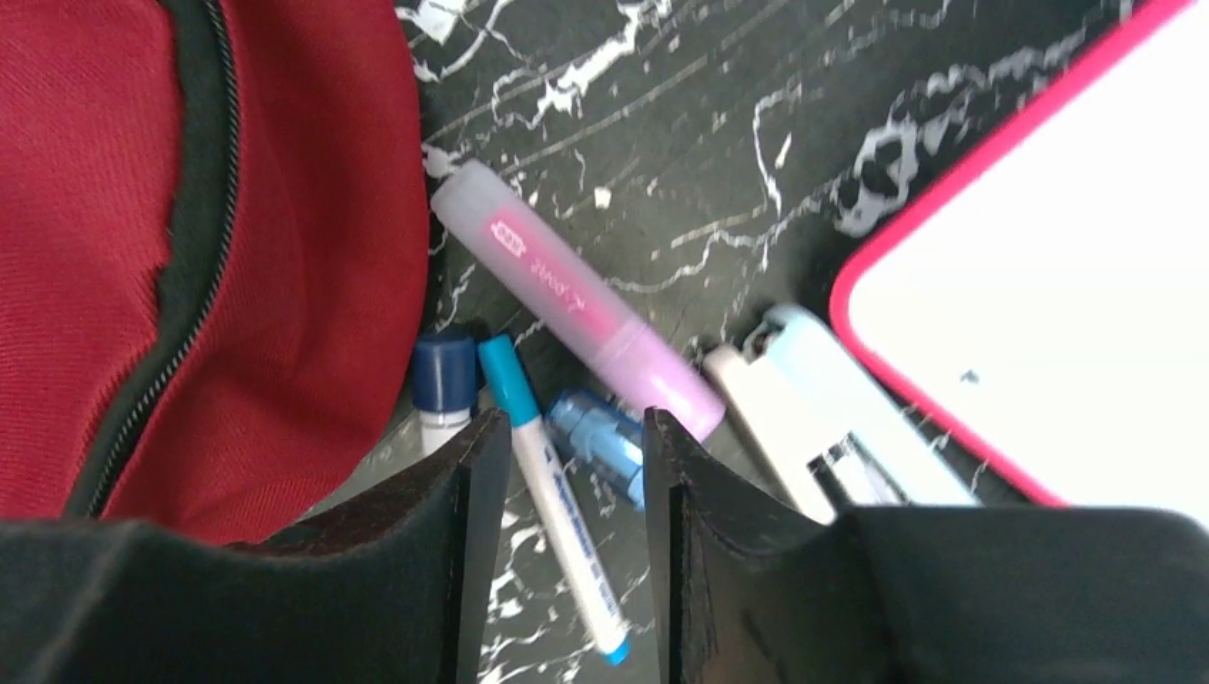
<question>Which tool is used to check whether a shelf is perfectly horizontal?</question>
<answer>A spirit level</answer>
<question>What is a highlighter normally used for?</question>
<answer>It is used to mark important text with a bright, see-through colour.</answer>
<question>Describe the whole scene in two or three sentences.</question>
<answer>Several stationery items, including a pink highlighter and a slim white marker with a bright blue cap, lie on a dark surface with white marble-like veins. A red fabric item with a black zipper is on the left, and a white panel with a pinkish-red rim is on the right. Two black gripper fingers reach in from the bottom.</answer>
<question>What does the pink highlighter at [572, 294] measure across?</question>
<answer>Roughly 2.4 cm.</answer>
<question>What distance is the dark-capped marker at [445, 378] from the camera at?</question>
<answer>The dark-capped marker at [445, 378] sits about 19.5 cm away.</answer>
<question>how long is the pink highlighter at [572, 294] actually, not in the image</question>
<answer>My estimate is 11.8 cm.</answer>
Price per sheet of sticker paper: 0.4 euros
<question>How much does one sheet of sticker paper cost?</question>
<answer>One sheet of sticker paper costs 0.4 euros.</answer>
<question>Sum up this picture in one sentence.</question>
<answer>A black gripper hovers over a dark marbled surface scattered with pens and other stationery, with a red zippered fabric item on one side and a white panel on the other.</answer>
